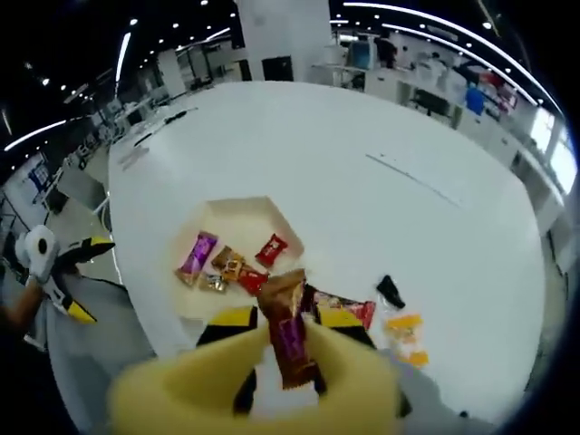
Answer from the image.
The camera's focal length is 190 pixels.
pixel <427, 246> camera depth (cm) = 25
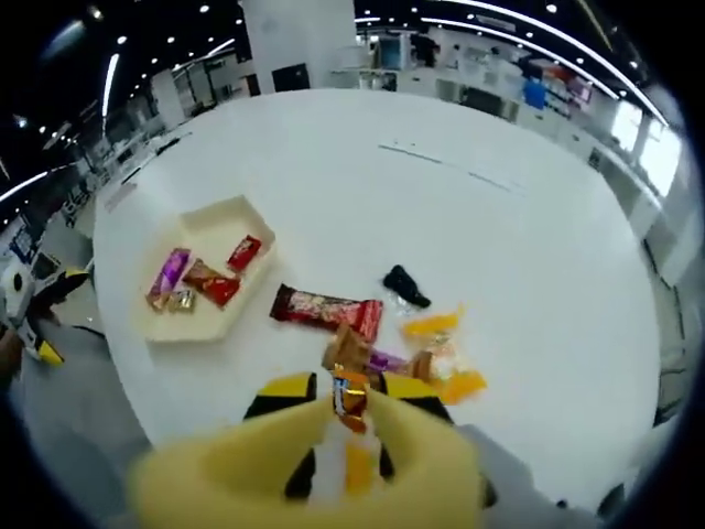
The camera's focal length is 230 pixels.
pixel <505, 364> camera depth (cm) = 16
